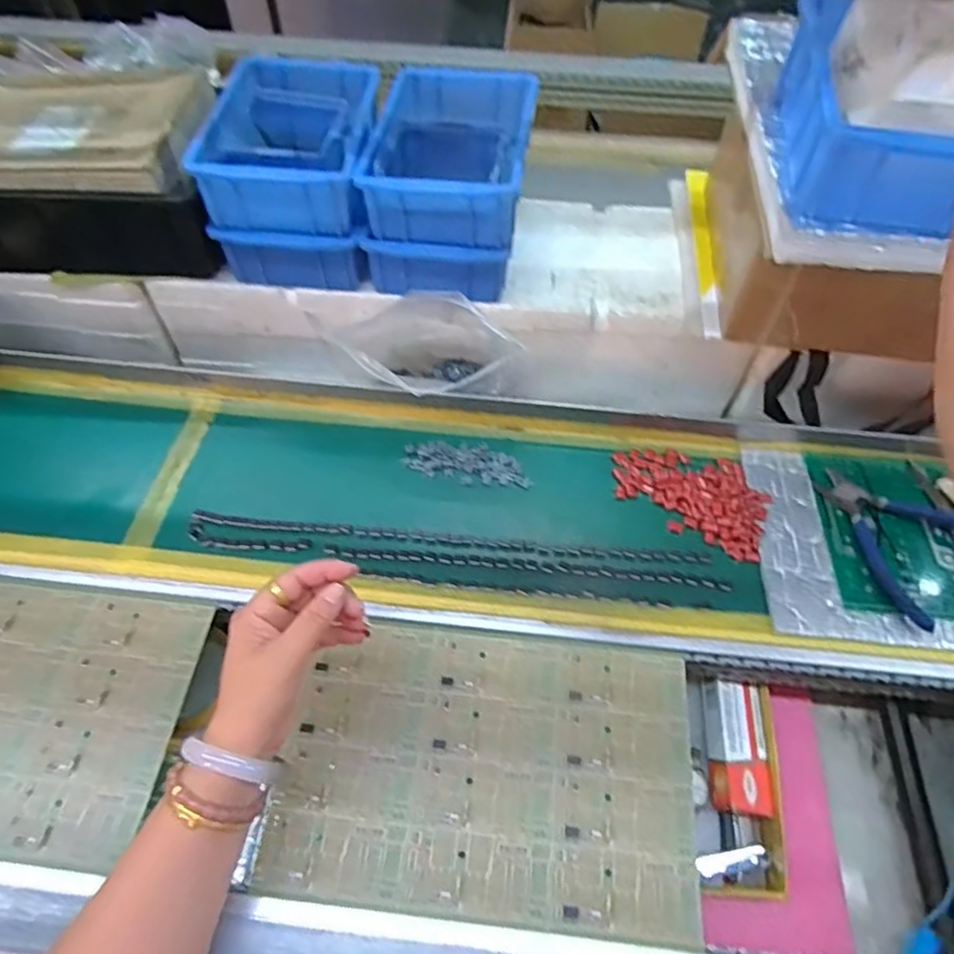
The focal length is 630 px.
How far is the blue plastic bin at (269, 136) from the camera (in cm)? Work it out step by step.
Edges: (186, 150), (363, 149)
Actual size ≈ 15.9 cm
Apparent size = sqrt((363 - 186)^2 + (150 - 149)^2) = 177 px
Depth = focal length * actual size / apparent size = 630 * 15.9 / 177 = 56.6 cm
